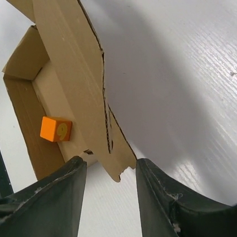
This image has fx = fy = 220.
### Can you estimate how wide the cube seen at (55,128) actually is (mm)? Just the number.
41

### How far from the camera would you say the cube seen at (55,128) is (mm)? Just the number.
287

